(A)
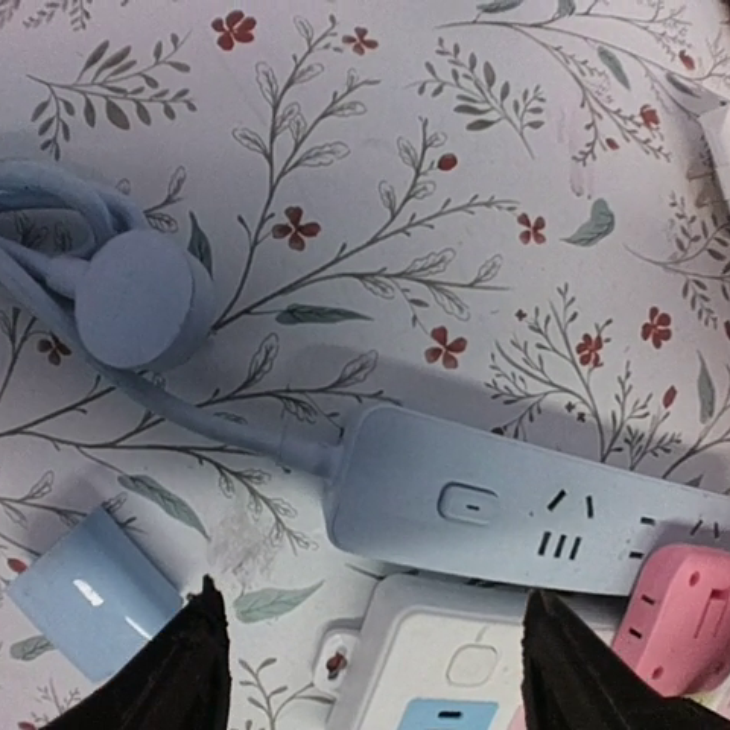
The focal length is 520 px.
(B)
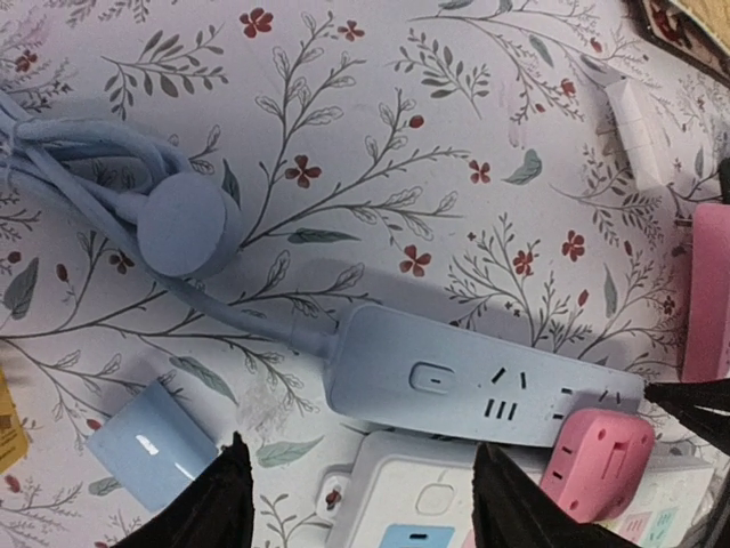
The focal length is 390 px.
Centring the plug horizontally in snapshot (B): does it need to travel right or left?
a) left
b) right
a) left

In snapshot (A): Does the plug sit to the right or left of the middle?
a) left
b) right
b) right

